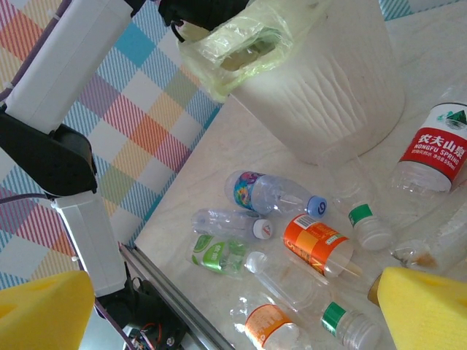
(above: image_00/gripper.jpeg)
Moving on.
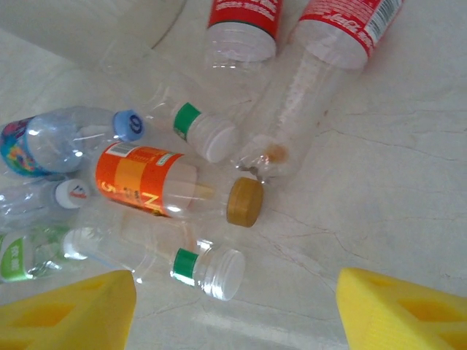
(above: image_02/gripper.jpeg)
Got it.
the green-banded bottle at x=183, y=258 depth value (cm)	23
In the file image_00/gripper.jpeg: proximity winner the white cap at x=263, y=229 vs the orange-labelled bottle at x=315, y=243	orange-labelled bottle
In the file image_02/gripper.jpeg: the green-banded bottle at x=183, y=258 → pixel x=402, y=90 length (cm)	22
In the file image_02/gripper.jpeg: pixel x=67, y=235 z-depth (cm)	30
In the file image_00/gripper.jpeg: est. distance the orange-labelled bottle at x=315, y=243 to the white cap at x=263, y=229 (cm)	12
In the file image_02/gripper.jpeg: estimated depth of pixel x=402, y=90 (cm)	22
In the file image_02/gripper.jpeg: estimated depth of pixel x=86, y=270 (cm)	34
